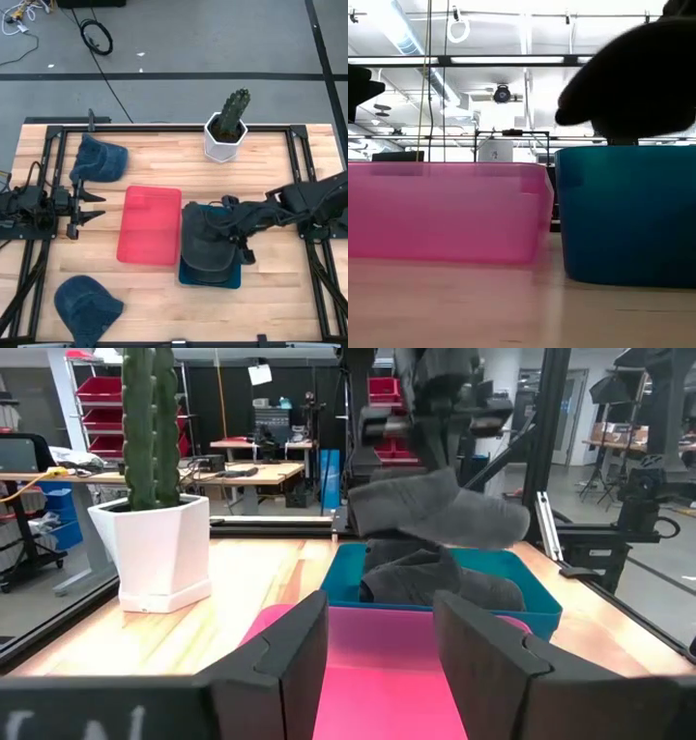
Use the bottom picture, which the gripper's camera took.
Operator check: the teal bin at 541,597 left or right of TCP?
The side of the gripper that the teal bin at 541,597 is on is the right.
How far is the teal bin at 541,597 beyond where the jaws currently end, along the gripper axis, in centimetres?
The axial distance from the jaws to the teal bin at 541,597 is 25.1 cm.
